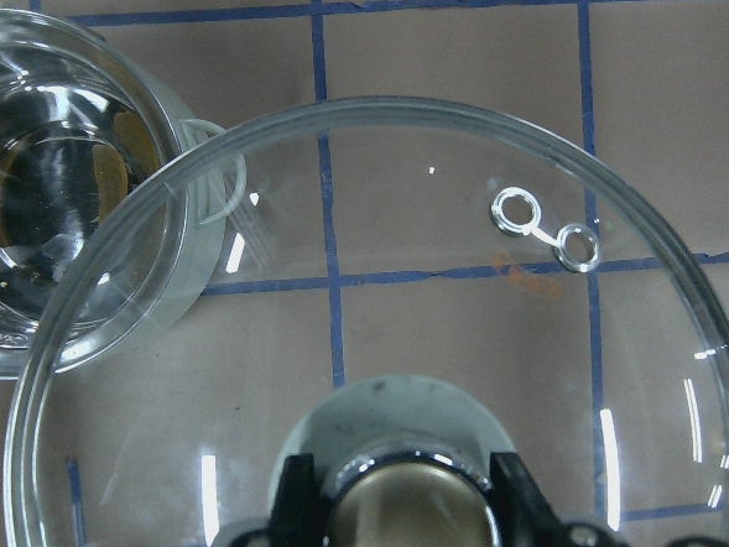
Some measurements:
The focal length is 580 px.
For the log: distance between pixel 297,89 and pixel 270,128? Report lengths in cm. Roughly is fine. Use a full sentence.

The real-world distance between pixel 297,89 and pixel 270,128 is approximately 34cm.

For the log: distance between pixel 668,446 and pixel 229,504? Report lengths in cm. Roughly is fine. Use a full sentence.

The real-world distance between pixel 668,446 and pixel 229,504 is approximately 41cm.

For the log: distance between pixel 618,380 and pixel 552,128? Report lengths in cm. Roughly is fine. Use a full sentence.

The real-world distance between pixel 618,380 and pixel 552,128 is approximately 24cm.

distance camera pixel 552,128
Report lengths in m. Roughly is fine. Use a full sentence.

Pixel 552,128 has a depth from the camera of 0.52m.

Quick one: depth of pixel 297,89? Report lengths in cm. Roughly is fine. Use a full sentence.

The distance between the lens and pixel 297,89 is 50cm.

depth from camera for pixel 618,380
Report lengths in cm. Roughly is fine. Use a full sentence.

In camera coordinates, pixel 618,380 has a depth of 53cm.

